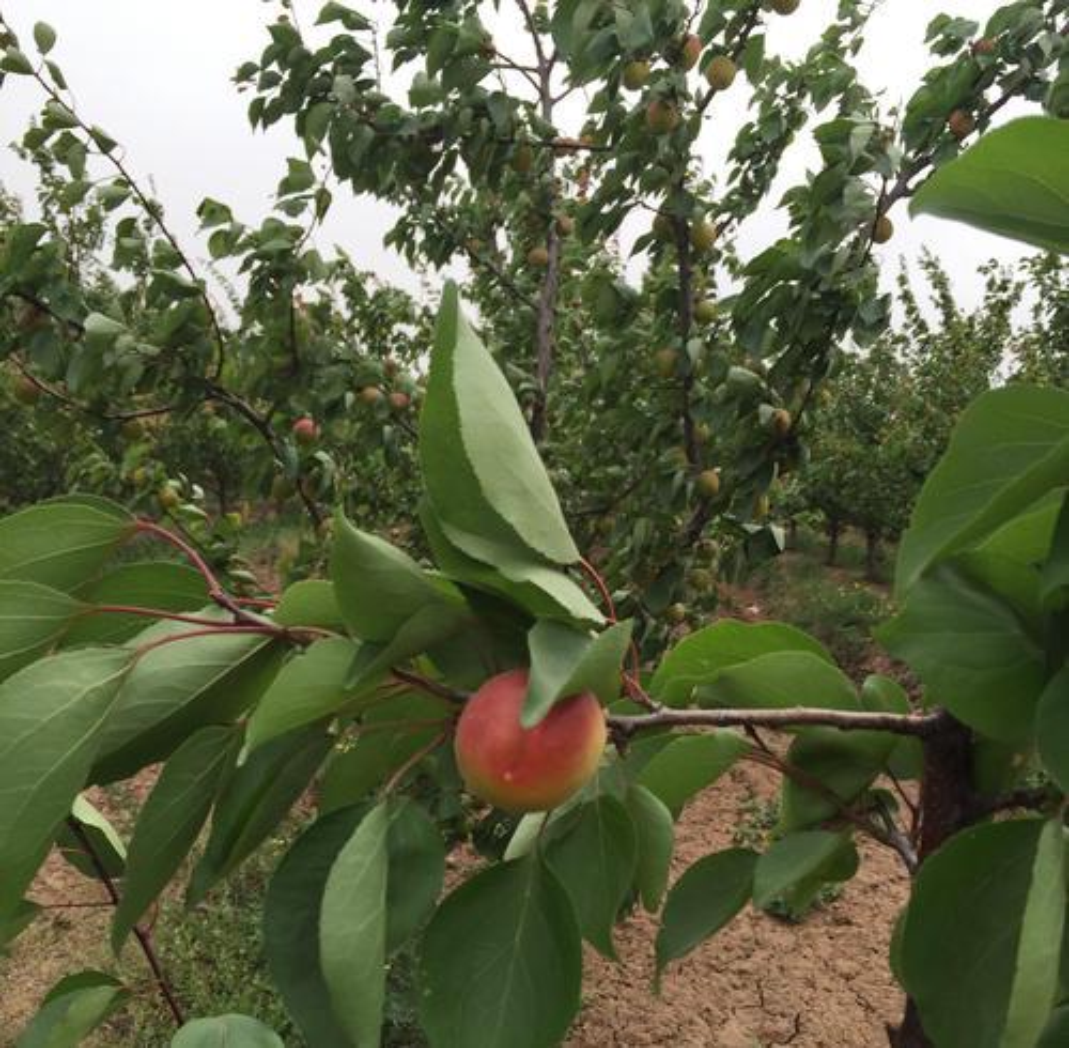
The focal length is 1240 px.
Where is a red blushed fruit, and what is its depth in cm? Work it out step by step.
Pixel: (527, 749)
Opposite edges: (456, 743), (601, 751)
Size in the image = sqrt((601 - 456)^2 + (751 - 743)^2) = 145 px
True size: about 4.7 cm
Depth = focal length * true size / size in the image = 1240 * 4.7 / 145 = 40.2 cm
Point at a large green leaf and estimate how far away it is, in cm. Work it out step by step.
Pixel: (484, 450)
Opposite edges: (443, 294), (546, 559)
Size in the image = sqrt((546 - 443)^2 + (559 - 294)^2) = 284 px
True size: about 8.7 cm
Depth = focal length * true size / size in the image = 1240 * 8.7 / 284 = 38.0 cm
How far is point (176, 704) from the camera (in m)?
0.405
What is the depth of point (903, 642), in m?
0.413
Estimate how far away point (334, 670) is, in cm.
38.3
